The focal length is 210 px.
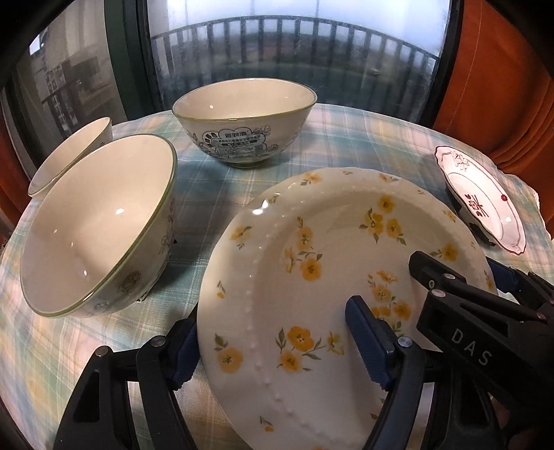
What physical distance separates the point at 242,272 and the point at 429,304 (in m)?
0.087

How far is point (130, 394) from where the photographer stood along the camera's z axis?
0.272 feet

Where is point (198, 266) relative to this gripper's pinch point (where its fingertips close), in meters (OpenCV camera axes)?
(-0.054, -0.018, 0.005)

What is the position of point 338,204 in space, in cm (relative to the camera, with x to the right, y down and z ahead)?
(4.0, -2.5, 13.9)

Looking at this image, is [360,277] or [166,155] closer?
[166,155]

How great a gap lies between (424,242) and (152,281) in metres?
0.181

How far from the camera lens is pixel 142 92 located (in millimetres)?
342

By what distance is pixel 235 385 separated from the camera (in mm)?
72

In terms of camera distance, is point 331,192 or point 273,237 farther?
point 331,192

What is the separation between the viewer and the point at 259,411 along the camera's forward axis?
0.066m

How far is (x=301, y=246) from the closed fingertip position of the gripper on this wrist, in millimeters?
35

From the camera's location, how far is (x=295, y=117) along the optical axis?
13.2 cm

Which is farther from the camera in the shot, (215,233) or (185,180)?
(185,180)

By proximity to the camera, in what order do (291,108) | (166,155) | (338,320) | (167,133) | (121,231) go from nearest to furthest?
(166,155) → (338,320) → (121,231) → (291,108) → (167,133)

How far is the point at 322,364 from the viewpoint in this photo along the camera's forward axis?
0.319 feet

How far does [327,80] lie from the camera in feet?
1.237

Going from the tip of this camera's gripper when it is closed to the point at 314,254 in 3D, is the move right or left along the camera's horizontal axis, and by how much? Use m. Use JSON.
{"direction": "right", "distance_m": 0.022}

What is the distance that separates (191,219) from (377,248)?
140 millimetres

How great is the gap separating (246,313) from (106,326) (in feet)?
0.365

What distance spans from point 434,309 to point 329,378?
6.2cm

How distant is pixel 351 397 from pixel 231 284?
0.088m

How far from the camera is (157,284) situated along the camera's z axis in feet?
0.414

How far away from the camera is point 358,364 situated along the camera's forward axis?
9.9 cm

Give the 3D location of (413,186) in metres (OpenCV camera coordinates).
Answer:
(0.108, -0.044, 0.142)

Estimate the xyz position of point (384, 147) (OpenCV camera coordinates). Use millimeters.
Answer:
(136, -121, 230)

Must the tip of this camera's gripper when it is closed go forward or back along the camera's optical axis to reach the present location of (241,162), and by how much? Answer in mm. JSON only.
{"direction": "forward", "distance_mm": 40}

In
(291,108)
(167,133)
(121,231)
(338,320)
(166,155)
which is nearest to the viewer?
(166,155)
